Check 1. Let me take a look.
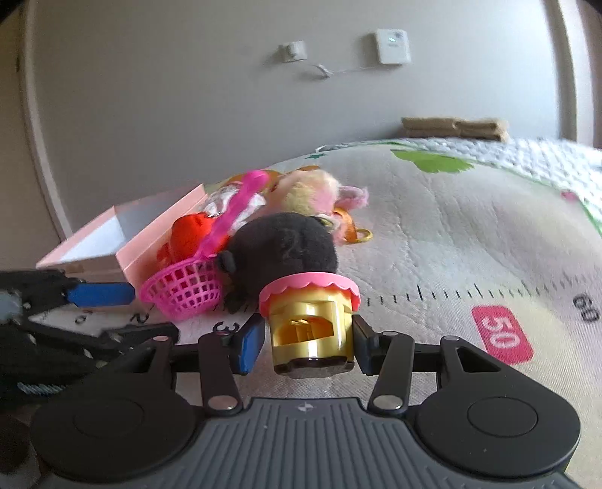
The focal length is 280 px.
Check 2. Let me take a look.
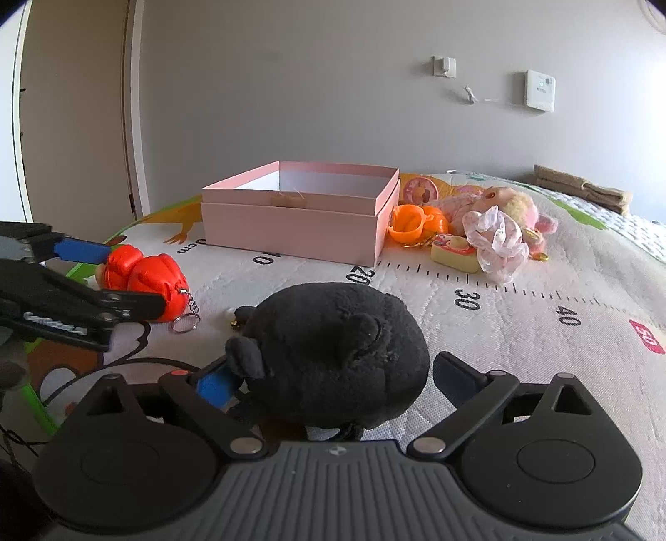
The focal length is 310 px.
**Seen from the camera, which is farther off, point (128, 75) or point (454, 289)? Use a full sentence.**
Comparing how far point (128, 75) and point (454, 289) are from the camera, the farther is point (128, 75).

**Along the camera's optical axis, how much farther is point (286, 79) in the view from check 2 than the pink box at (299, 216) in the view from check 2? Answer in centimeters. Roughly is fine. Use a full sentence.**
The camera's distance to point (286, 79) in the view from check 2 is greater than its distance to the pink box at (299, 216) in the view from check 2 by 76 centimetres.

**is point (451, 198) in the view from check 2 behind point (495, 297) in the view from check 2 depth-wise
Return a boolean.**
True

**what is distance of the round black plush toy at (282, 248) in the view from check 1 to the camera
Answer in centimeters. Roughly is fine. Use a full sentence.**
The depth of the round black plush toy at (282, 248) in the view from check 1 is 19 centimetres.

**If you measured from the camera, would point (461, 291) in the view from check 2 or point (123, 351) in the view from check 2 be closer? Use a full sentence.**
Of point (461, 291) in the view from check 2 and point (123, 351) in the view from check 2, the lower depth value goes to point (123, 351) in the view from check 2.

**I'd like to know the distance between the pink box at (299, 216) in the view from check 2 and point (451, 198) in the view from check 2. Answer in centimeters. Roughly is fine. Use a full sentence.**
The Euclidean distance from the pink box at (299, 216) in the view from check 2 to point (451, 198) in the view from check 2 measures 22 centimetres.

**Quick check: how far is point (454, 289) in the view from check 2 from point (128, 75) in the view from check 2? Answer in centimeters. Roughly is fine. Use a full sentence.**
The distance from point (454, 289) in the view from check 2 to point (128, 75) in the view from check 2 is 176 centimetres.

